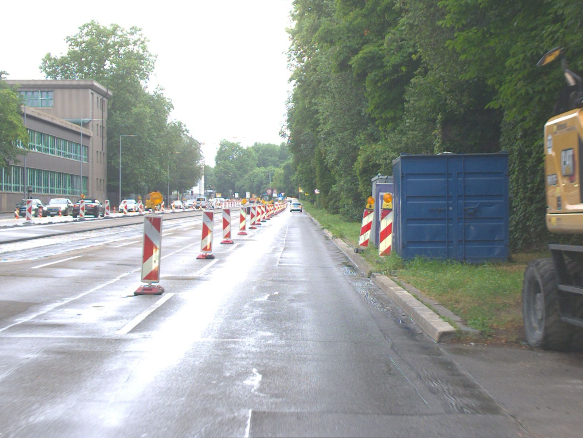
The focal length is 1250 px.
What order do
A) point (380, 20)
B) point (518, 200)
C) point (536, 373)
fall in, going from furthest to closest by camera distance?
point (380, 20) > point (518, 200) > point (536, 373)

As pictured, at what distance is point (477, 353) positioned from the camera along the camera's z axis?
1312cm

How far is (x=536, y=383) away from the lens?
36.1ft

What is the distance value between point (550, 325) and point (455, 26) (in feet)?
60.3

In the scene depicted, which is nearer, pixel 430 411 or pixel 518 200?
pixel 430 411

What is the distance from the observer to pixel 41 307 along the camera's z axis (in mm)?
17587

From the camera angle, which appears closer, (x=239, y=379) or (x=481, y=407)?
(x=481, y=407)

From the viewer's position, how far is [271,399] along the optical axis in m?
9.87

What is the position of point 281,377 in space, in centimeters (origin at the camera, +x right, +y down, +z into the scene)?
(-9, 141, 1127)

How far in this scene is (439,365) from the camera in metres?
12.2

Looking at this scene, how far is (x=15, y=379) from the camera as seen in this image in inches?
419

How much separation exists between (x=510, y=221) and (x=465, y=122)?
12.1 meters

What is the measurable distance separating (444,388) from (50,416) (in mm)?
3557

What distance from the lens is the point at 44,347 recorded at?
13.1 m

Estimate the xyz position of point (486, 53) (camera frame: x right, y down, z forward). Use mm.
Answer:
(4288, -3619, 27469)

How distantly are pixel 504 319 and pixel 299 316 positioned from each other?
2.94m

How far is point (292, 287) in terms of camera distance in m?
22.5

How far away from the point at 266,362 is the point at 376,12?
36.4 m

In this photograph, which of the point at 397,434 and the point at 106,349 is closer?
the point at 397,434

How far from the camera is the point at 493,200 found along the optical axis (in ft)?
88.2

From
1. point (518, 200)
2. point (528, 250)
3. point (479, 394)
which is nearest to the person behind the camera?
point (479, 394)

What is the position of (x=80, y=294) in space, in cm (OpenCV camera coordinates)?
(-334, 119, 1979)

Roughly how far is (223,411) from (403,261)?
701 inches
